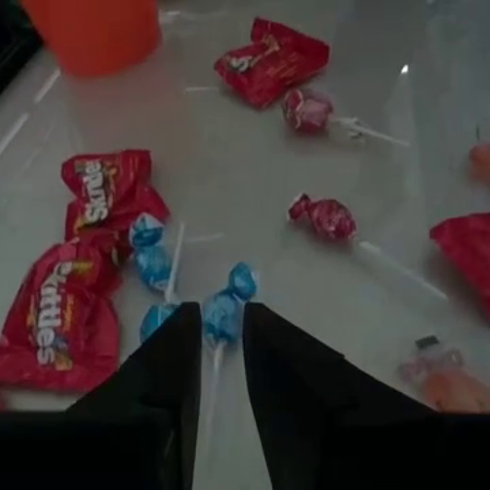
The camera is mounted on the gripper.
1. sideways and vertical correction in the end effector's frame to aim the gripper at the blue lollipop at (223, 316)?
right by 0.6 centimetres; down by 4.2 centimetres
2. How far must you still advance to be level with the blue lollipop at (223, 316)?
8.1 centimetres
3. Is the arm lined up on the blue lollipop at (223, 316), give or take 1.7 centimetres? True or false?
false
